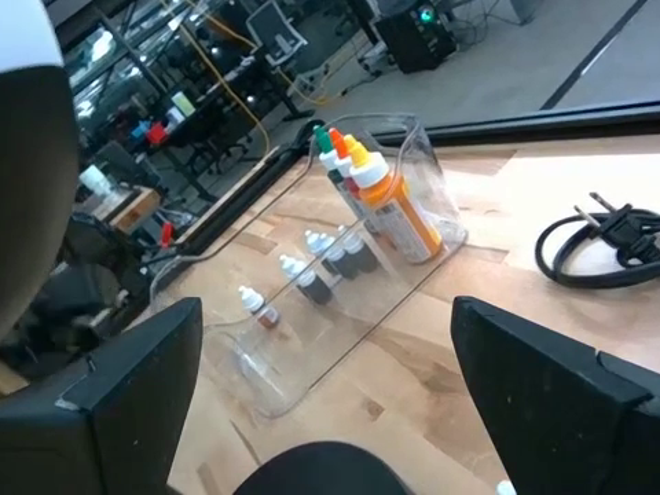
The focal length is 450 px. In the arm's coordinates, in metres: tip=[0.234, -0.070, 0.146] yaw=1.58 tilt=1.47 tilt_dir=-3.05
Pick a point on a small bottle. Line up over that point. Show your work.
Small bottle: at (256, 304)
Going straight down, the gripper lands: below the image
Gap right in the image: about -0.153 m
Gap up in the image: about 0.265 m
Image right, in the arm's axes = (cos(yaw), sin(yaw)) = (cos(1.58), sin(1.58)) = (-0.009, 1.000)
Image up, in the arm's axes = (-sin(yaw), cos(yaw)) = (-1.000, -0.009)
Move = gap right * image right + gap up * image up = -0.153 * (-0.009, 1.000) + 0.265 * (-1.000, -0.009) = (-0.264, -0.155) m
Target = tip + move = (0.234, -0.070) + (-0.264, -0.155) = (-0.030, -0.225) m
Distance to move = sqrt((-0.264)^2 + (-0.155)^2) = 0.306 m
Already lined up (within 0.02 m)? 0.306 >= 0.02, so no
